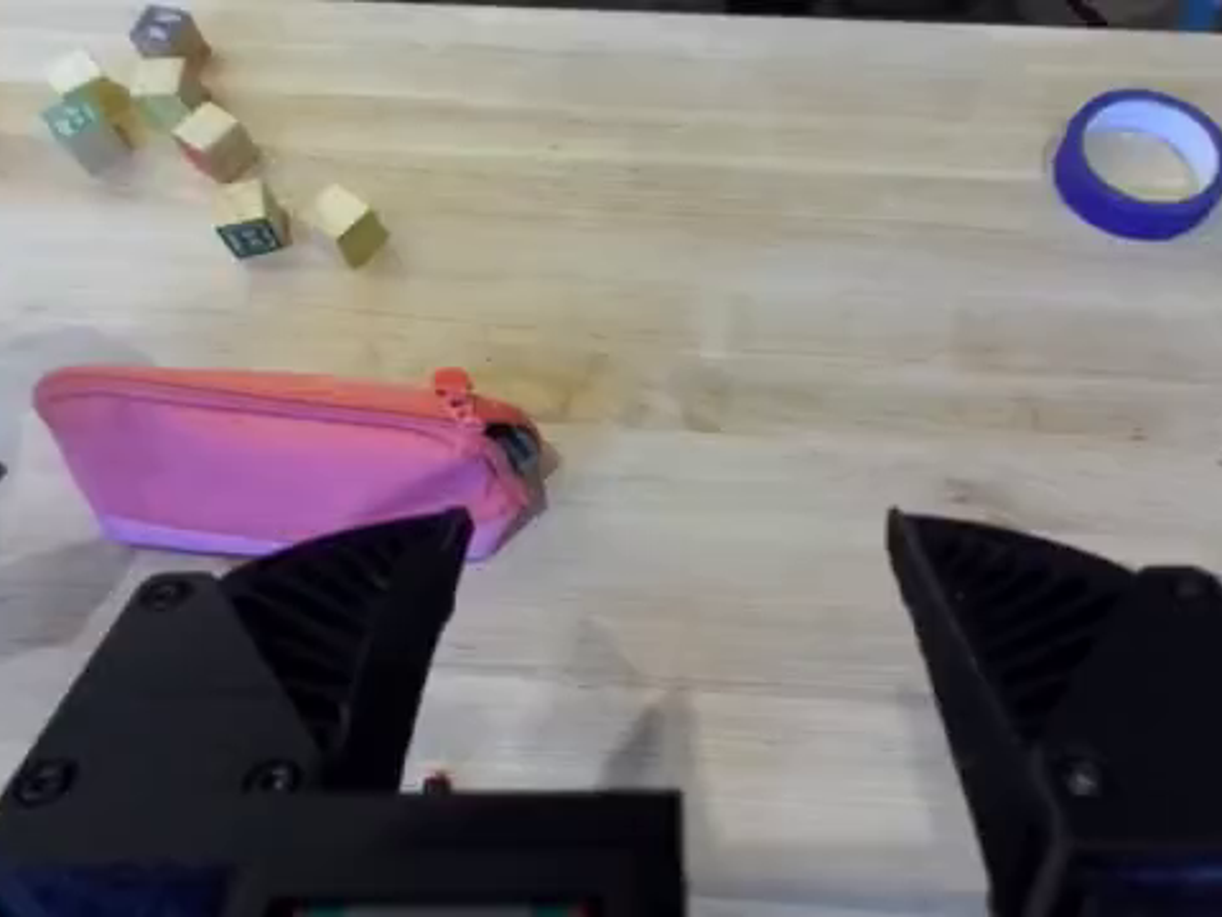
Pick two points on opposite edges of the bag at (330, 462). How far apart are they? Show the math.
Physical size ≈ 22.0 cm
Endpoints: (66, 460), (537, 464)
Apparent size = sqrt((537 - 66)^2 + (464 - 460)^2) = 471 px
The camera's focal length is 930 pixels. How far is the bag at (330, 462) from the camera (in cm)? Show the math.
Depth = focal length * physical size / apparent size = 930 * 22.0 / 471 = 43.4 cm
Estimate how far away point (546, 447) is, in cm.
50.2
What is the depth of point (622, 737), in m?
0.44
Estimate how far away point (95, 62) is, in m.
0.58
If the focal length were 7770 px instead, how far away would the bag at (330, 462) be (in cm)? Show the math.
Depth = focal length * physical size / apparent size = 7770 * 22.0 / 471 = 362.9 cm
